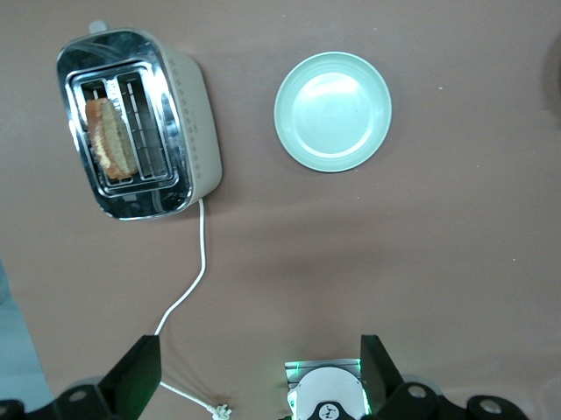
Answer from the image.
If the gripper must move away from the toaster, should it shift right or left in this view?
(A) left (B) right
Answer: (B)
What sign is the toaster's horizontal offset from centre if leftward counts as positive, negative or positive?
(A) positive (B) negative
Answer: (A)
